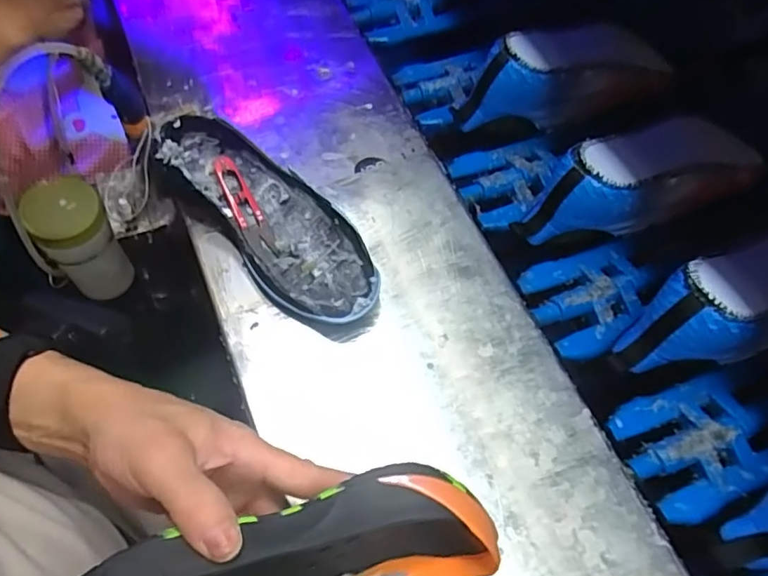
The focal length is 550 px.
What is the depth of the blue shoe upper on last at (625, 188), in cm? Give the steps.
Endpoints: (517, 229), (763, 162)
Real size: about 23.3 cm
Apparent size = sqrt((763 - 517)^2 + (229 - 162)^2) = 255 px
Distance = focal length * real size / apparent size = 550 * 23.3 / 255 = 50.3 cm
